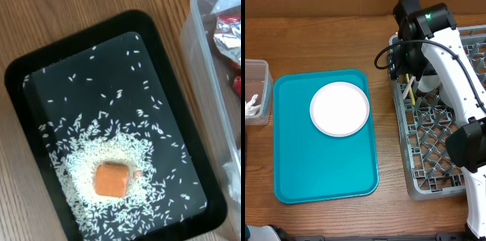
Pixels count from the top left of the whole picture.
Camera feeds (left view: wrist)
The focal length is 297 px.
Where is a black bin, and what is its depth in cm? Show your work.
Location: (13, 80)
Edges: (40, 172), (189, 113)
Apparent size = sqrt((189 - 40)^2 + (172 - 113)^2) = 160 px
Actual size ≈ 20.1 cm
Depth = focal length * actual size / apparent size = 297 * 20.1 / 160 = 37.3 cm
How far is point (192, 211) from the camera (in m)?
0.375
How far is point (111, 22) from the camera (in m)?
0.365
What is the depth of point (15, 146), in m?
0.391
